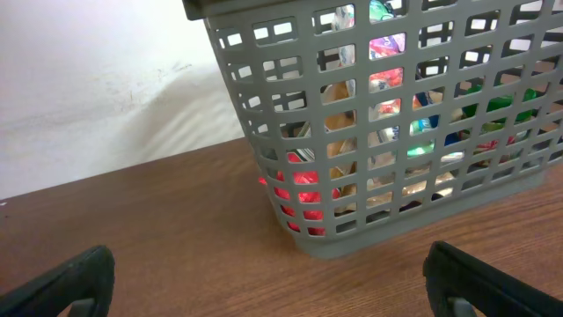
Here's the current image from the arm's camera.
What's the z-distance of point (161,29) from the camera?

~19.9 in

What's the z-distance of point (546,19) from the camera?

~8.1 in

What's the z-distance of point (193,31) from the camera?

~20.5 in

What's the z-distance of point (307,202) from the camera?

~10.0 in

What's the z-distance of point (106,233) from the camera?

~16.3 in

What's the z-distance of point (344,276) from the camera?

~11.2 in

